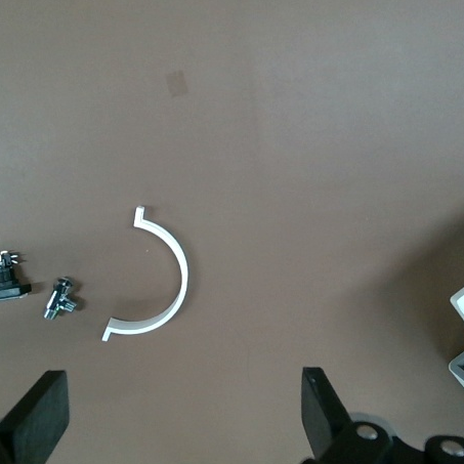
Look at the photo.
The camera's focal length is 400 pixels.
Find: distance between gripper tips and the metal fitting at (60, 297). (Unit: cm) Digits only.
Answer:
42.9
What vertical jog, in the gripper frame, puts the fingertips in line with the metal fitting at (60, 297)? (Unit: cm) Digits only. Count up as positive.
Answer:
-6.7
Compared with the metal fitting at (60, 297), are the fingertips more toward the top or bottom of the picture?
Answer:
bottom
